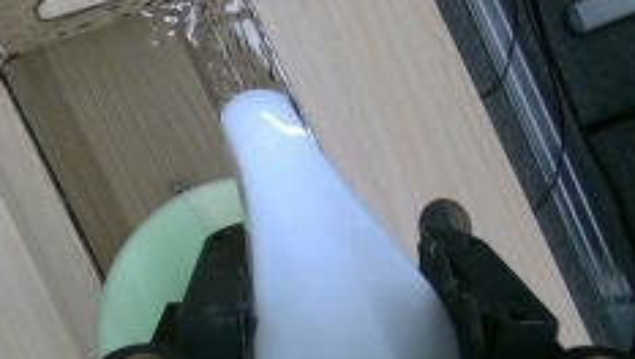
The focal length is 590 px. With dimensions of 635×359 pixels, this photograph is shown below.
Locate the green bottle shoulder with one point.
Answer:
(153, 278)

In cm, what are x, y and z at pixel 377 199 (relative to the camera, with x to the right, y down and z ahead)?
(4.7, 1.7, 46.9)

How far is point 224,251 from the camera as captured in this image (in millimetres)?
98

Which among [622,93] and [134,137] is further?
[622,93]

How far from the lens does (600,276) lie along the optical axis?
1299 mm

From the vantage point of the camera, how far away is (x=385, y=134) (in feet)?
1.58

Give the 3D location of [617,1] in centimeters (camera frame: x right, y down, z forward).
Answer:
(67.4, -39.9, 140.5)

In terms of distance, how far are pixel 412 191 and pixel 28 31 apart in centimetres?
29.9

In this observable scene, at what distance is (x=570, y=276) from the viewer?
4.184 feet

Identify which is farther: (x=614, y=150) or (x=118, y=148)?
(x=614, y=150)

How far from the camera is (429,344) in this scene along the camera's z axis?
0.09 metres

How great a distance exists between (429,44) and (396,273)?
0.45m

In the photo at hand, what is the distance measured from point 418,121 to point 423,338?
1.382 feet

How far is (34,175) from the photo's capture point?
0.39 m

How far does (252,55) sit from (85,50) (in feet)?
0.39

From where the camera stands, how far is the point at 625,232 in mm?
1342

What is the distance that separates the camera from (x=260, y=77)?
0.41 m

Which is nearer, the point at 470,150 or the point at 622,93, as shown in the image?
the point at 470,150

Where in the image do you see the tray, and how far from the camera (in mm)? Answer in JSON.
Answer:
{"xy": [110, 61], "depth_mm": 421}
